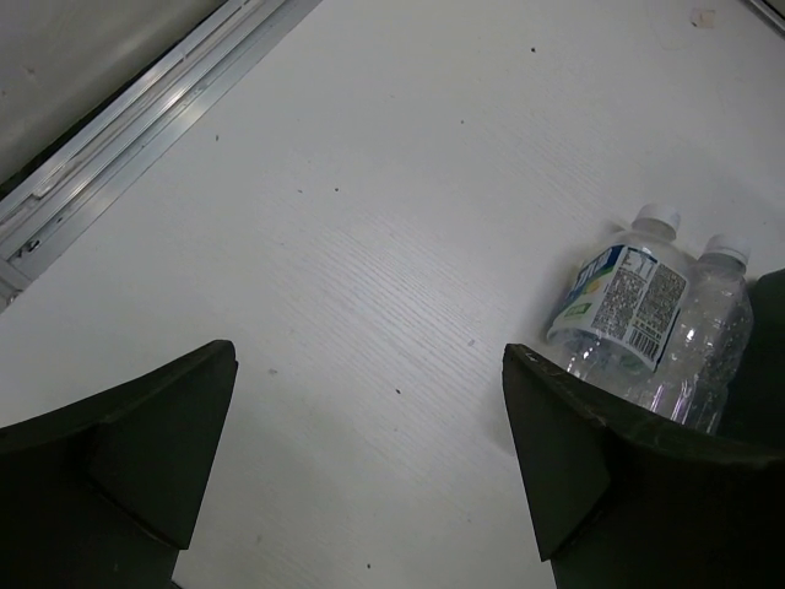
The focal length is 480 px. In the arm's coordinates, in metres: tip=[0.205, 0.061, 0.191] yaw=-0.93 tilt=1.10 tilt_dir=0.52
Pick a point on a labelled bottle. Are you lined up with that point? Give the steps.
Labelled bottle: at (611, 325)
Going straight down, the gripper lands at: (313, 378)
Error right in the image: about 0.184 m
Error up in the image: about 0.032 m
Image right, in the arm's axes = (cos(yaw), sin(yaw)) = (cos(-0.93), sin(-0.93)) = (0.598, -0.802)
Image up, in the arm's axes = (-sin(yaw), cos(yaw)) = (0.802, 0.598)
Move = error right * image right + error up * image up = 0.184 * (0.598, -0.802) + 0.032 * (0.802, 0.598) = (0.136, -0.128) m
Goal = tip + move = (0.205, 0.061) + (0.136, -0.128) = (0.341, -0.067) m
Length of the move = sqrt(0.136^2 + (-0.128)^2) = 0.187 m
Lined up (within 0.02 m)? 0.187 >= 0.02, so no
